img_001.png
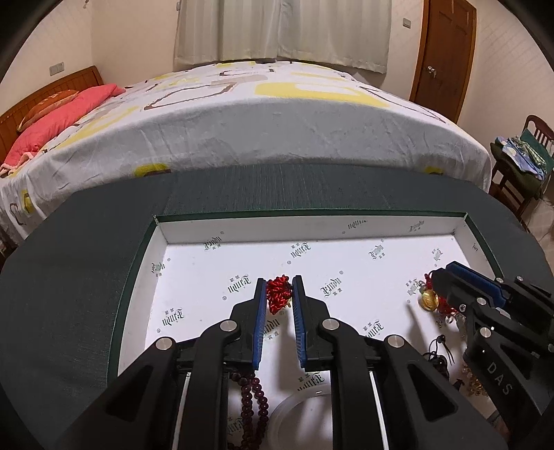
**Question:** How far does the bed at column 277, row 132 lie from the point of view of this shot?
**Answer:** about 12.2 in

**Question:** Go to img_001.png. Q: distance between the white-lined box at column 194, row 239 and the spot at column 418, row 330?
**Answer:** about 8.1 in

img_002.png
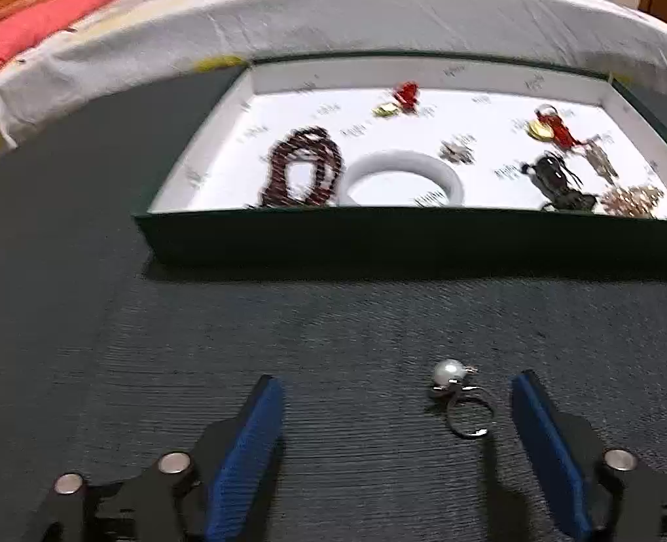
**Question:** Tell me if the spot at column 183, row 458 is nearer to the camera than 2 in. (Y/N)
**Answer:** N

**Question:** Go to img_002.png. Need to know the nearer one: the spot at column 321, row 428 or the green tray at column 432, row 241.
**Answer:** the spot at column 321, row 428

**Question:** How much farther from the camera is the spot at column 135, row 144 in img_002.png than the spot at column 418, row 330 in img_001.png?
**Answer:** 7.4 in

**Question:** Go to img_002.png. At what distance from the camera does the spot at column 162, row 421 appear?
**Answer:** about 5.7 in

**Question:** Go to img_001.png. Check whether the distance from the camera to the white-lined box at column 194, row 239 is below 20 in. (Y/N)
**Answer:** Y

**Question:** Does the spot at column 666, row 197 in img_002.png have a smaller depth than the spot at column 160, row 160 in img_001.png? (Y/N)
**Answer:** Y

